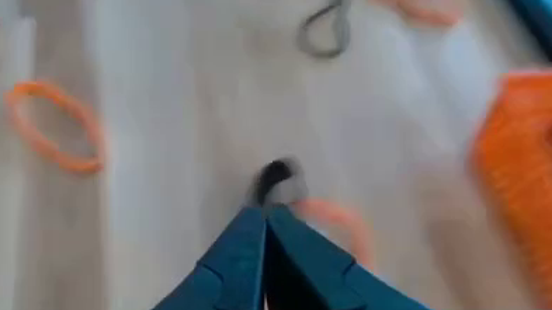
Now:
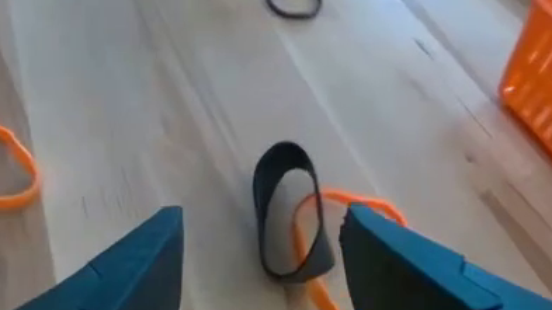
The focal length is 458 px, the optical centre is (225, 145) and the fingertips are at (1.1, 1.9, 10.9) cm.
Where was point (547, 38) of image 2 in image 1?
[506, 114]
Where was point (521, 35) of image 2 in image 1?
[490, 107]
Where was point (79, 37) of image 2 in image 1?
[149, 44]
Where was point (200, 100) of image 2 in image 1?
[231, 112]
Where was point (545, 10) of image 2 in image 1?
[507, 94]
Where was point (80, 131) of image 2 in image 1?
[140, 120]
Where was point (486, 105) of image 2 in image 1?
[460, 154]
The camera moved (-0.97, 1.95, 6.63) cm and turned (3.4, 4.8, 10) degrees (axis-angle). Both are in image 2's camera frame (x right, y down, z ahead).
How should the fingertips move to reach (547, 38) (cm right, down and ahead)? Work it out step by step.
In image 1: (506, 114)
Lens distortion: small
Corrected for the turn = (506, 114) rotated by (-3.4, -4.8, -10) degrees = (448, 99)
Disparity in x = 448 − 547 = -99 px
Pixels from centre = 448 − 225 = 223 px
Depth = (focal length × move right − pixels from centre × move ahead) / disparity = (458 × (-0.97) − 223 × 6.63) / (-99) = (-444.26 − 1478.49) / (-99) = -1922.75 / (-99) = 19.4 cm
Right of the camera ≈ 13.8 cm
Down from the camera ≈ -4.6 cm
Offset = (right, down, depth) − fingertips = (13.8, -4.6, 19.4) − (1.1, 1.9, 10.9) = (12.7, -6.5, 8.5) cm
If I closed now, would that point be between the fingertips? no
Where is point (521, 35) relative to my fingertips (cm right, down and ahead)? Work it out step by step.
In image 1: (490, 107)
Lens distortion: small
Corrected for the turn = (490, 107) rotated by (-3.4, -4.8, -10) degrees = (432, 95)
Disparity in x = 432 − 521 = -89 px
Pixels from centre = 432 − 225 = 207 px
Depth = (focal length × move right − pixels from centre × move ahead) / disparity = (458 × (-0.97) − 207 × 6.63) / (-89) = (-444.26 − 1372.41) / (-89) = -1816.67 / (-89) = 20.4 cm
Right of the camera ≈ 13.4 cm
Down from the camera ≈ -4.9 cm
Offset = (right, down, depth) − fingertips = (13.4, -4.9, 20.4) − (1.1, 1.9, 10.9) = (12.3, -6.8, 9.5) cm
If I closed now, would that point be between the fingertips? no
